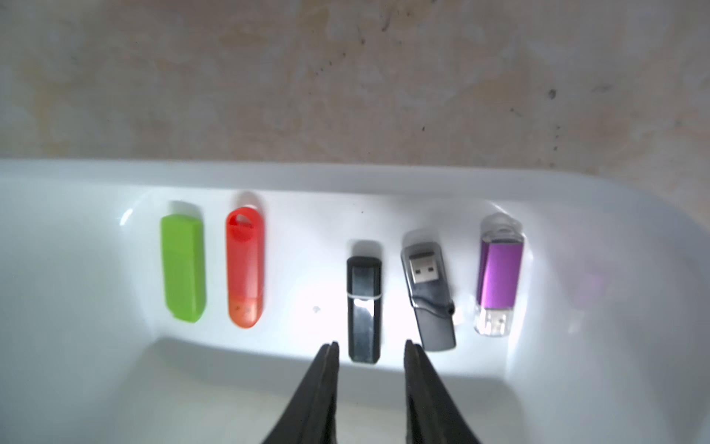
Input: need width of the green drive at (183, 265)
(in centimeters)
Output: 2.2 cm
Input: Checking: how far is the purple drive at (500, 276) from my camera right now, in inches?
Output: 4.6 in
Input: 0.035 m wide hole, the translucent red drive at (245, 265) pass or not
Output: Yes
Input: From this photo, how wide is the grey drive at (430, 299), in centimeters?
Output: 1.9 cm
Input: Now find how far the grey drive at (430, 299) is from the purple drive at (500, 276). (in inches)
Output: 1.3 in
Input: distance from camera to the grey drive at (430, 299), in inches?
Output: 4.8 in
